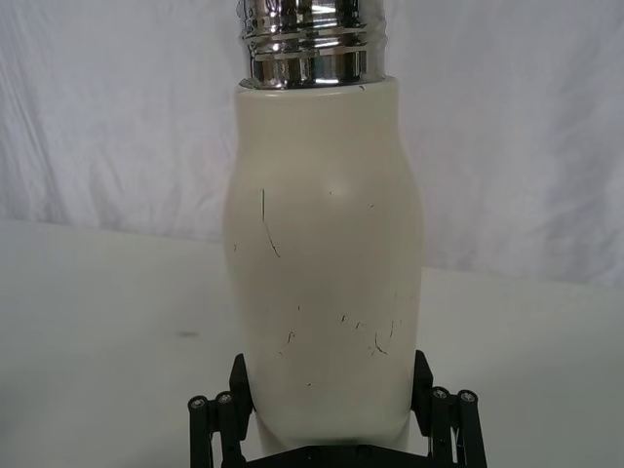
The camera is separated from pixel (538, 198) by 41.1cm.
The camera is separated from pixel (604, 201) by 39.6cm.
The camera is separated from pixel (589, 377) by 27.1cm.
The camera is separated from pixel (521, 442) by 22.9cm.
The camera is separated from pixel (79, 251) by 48.1cm.
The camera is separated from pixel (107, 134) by 53.4cm.
